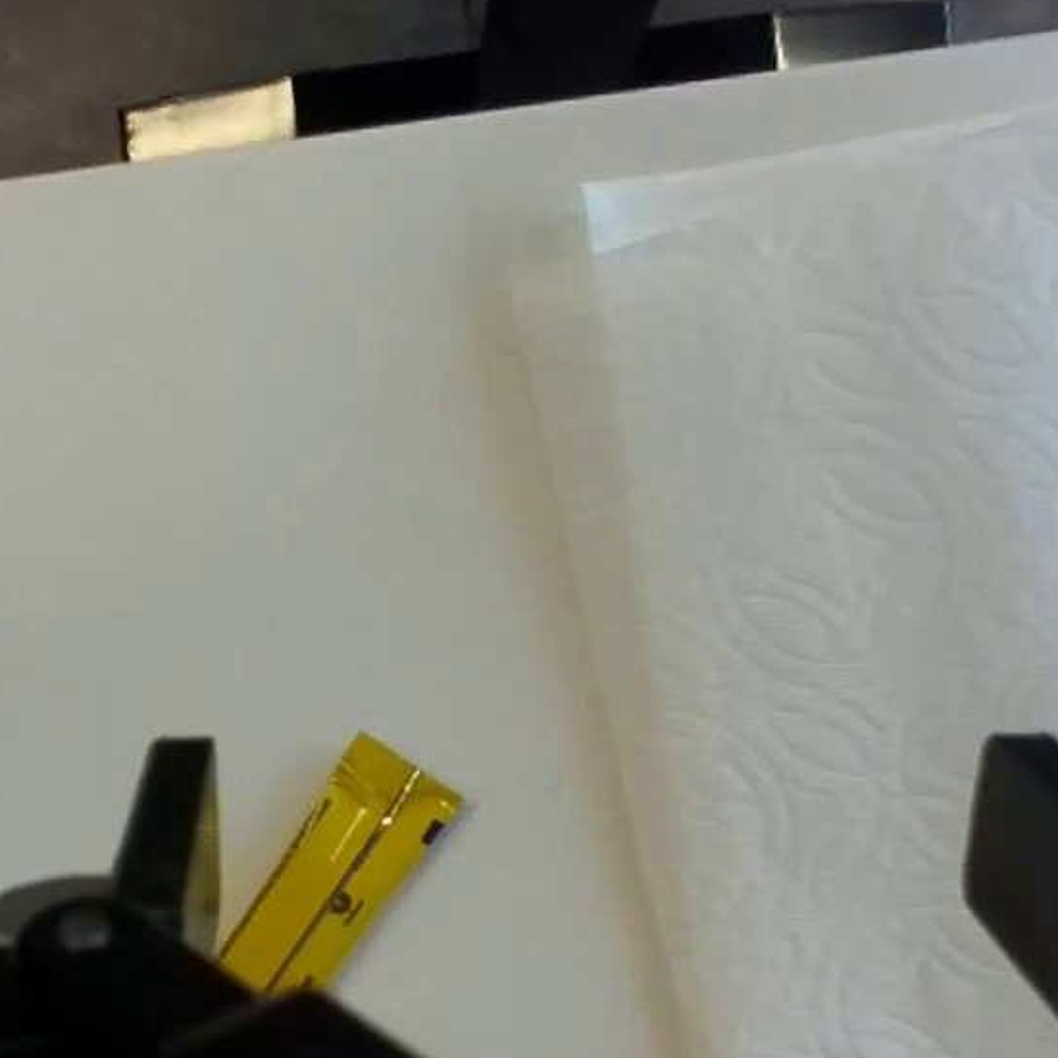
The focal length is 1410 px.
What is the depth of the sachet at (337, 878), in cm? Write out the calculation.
Actual size ≈ 2.6 cm
Edge pixels: (289, 847), (384, 909)
Size in the image = √((384 - 289)² + (909 - 847)²) = 113 px
Depth = focal length · actual size / size in the image = 1410 · 2.6 / 113 = 32.4 cm
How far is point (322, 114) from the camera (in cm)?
109.7
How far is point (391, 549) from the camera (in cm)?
33.0
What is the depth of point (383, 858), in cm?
32.7
